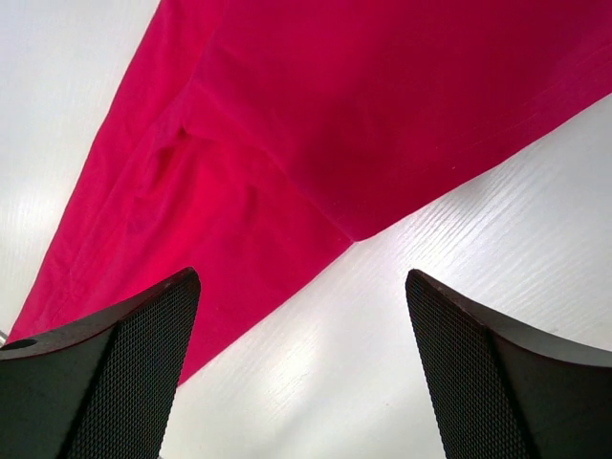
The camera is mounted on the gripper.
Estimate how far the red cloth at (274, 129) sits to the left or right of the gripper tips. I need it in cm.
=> 1.5 centimetres to the left.
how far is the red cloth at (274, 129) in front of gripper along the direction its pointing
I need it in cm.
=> About 8.7 centimetres along the axis.
